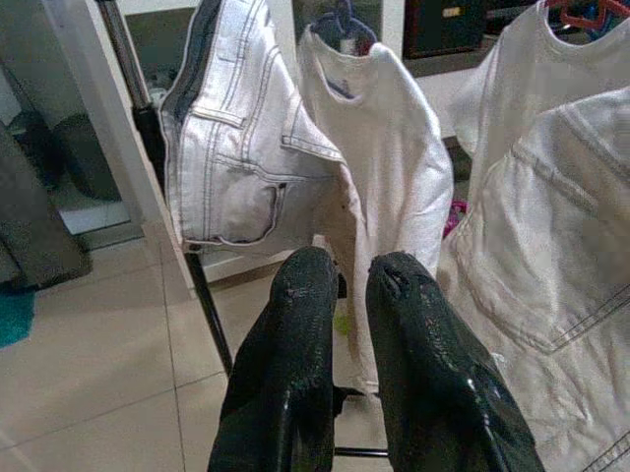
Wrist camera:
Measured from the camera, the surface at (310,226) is 47.4 cm away.
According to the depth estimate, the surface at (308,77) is 48.0 cm from the camera.
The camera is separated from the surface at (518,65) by 50.0 cm.
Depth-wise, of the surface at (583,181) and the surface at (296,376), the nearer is the surface at (296,376).
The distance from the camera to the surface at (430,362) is 6.3 cm.
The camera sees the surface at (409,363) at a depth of 6.5 cm.
